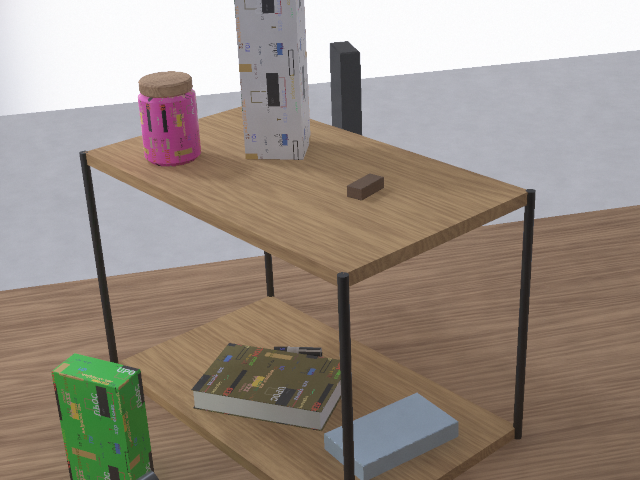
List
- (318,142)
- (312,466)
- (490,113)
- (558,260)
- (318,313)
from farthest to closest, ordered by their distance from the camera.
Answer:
(490,113)
(558,260)
(318,313)
(318,142)
(312,466)

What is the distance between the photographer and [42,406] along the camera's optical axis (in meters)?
1.331

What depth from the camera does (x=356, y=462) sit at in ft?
3.746

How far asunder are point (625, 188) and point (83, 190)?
2.230 m

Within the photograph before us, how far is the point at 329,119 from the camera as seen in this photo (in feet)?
16.367

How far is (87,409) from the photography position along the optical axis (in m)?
1.092

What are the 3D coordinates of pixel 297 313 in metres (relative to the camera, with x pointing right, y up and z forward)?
(-0.033, -0.109, 1.498)

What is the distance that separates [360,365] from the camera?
53.65 inches

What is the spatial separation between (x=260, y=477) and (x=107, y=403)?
0.212m

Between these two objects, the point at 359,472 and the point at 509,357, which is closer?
the point at 359,472

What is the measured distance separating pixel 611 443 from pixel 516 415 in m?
0.119

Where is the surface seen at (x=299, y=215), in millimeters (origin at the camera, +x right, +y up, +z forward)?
(-21, 26, 1058)

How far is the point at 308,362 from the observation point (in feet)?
4.336

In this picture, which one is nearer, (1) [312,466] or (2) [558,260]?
(1) [312,466]

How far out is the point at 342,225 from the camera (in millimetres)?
1031

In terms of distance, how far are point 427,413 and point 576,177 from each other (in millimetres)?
3148

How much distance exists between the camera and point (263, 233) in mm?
1021

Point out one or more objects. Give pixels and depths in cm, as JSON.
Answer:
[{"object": "book", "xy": [271, 386], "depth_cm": 127.4}, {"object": "box", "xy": [394, 435], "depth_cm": 118.1}]
